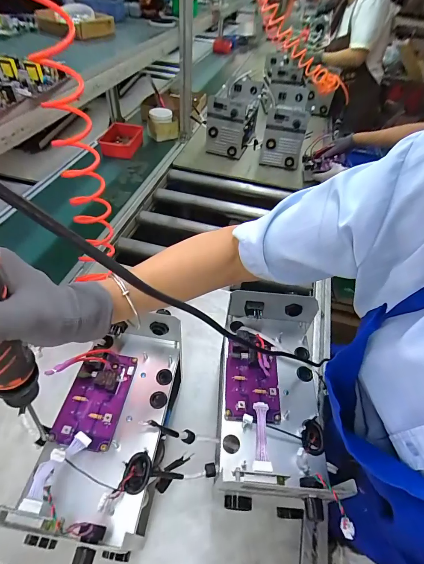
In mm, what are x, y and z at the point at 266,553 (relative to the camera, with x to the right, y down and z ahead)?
(84, 417, 466)

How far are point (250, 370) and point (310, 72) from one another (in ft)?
4.771

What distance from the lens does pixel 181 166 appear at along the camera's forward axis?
1218 mm

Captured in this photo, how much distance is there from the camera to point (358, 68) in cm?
151.5

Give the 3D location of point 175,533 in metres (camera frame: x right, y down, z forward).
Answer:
(-0.056, 0.392, 0.472)

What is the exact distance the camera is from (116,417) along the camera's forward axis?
436 millimetres

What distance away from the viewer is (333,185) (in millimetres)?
271

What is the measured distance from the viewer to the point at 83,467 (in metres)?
0.404

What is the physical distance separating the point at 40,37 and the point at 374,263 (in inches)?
53.45

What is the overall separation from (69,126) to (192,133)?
1.667ft

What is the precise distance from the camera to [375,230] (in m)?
0.246

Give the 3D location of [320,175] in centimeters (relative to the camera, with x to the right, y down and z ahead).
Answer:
(39.6, -39.1, 110.9)

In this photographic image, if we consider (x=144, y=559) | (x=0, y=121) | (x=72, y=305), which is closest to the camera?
(x=72, y=305)

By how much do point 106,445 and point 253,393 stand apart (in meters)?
0.219

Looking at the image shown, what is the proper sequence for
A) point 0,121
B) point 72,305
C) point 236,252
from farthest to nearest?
point 0,121 > point 236,252 > point 72,305

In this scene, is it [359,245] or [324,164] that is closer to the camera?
[359,245]

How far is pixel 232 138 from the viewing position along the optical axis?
1201 mm

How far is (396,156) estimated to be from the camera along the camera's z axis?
0.227 metres

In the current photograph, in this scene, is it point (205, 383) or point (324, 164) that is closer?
point (205, 383)

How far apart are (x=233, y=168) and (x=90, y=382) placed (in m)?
1.015

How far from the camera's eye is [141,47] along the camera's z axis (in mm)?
839

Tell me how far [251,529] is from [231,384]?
23.5 cm

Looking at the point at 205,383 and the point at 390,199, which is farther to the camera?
the point at 205,383
